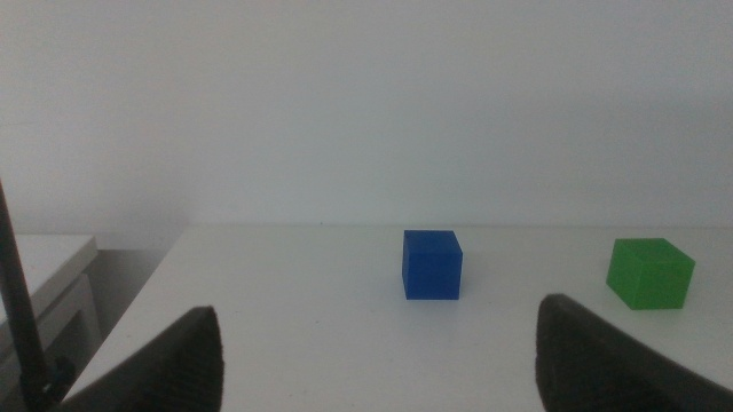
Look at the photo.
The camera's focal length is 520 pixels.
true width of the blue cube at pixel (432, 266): 5.6 centimetres
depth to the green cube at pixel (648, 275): 47.2 centimetres
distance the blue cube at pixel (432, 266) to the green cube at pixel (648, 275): 19.5 centimetres
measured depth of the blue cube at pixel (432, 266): 48.5 centimetres
